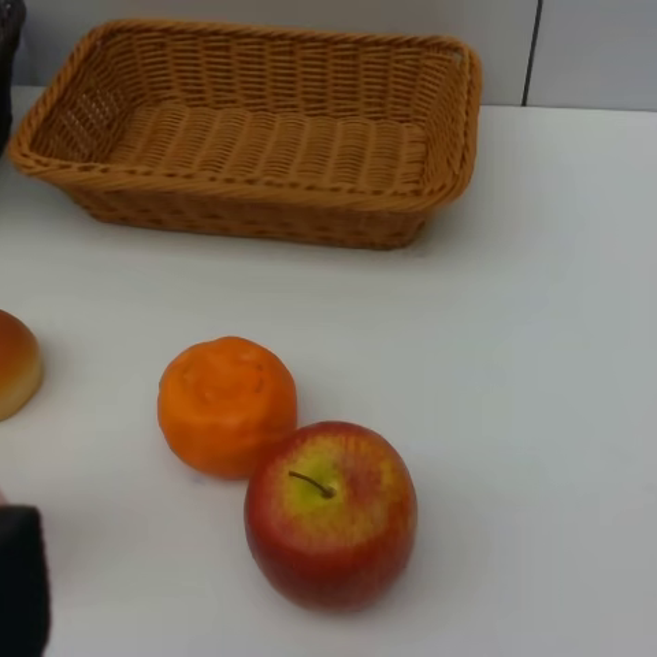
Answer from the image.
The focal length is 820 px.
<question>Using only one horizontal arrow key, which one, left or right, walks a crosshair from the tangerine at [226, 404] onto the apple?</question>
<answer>right</answer>
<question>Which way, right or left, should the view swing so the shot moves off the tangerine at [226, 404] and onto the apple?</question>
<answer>right</answer>
